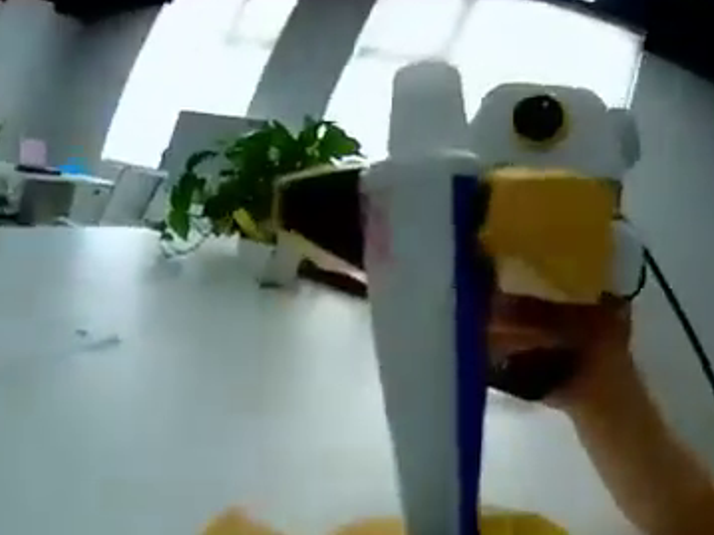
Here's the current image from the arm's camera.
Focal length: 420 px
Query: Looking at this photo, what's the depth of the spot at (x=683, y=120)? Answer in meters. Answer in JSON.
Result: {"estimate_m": 1.800}
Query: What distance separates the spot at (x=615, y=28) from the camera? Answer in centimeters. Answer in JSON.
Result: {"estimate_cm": 198.3}
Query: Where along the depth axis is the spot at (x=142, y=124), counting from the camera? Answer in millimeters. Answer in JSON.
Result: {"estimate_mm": 3305}
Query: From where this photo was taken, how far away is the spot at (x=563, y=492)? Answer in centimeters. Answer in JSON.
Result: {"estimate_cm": 33.9}
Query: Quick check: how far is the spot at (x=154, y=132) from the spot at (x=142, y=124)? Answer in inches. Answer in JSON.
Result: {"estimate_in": 8.9}
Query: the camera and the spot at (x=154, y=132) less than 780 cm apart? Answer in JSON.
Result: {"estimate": true}
